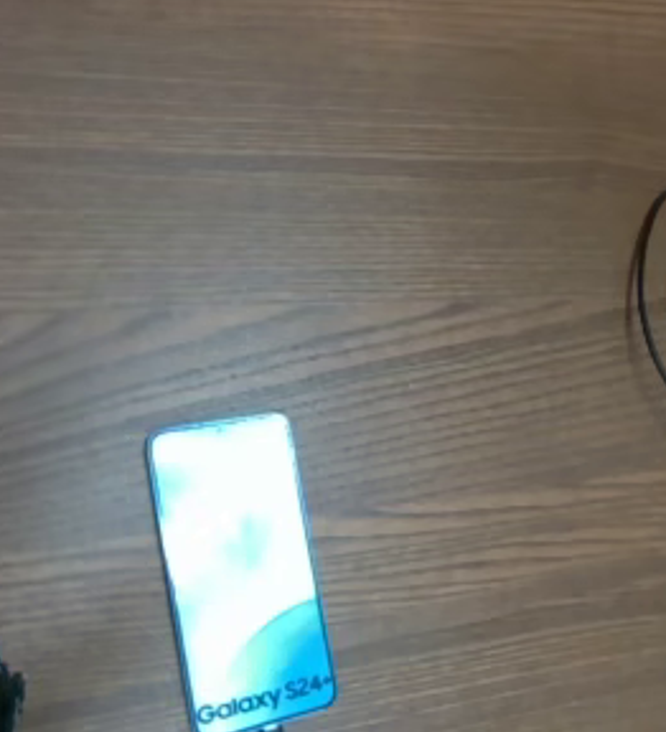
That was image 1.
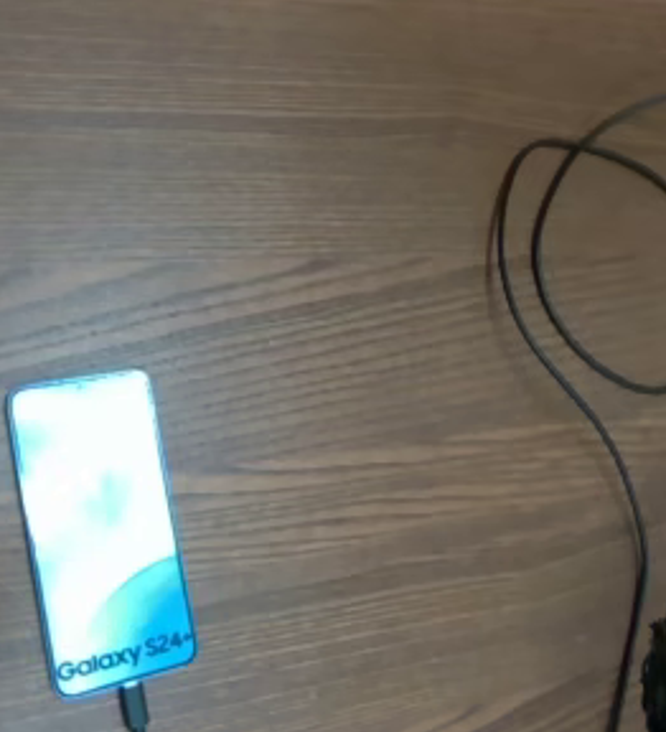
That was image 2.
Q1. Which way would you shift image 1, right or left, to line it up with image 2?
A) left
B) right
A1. A) left

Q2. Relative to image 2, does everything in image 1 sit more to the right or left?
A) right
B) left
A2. A) right

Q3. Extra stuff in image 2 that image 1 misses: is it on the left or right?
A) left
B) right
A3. B) right

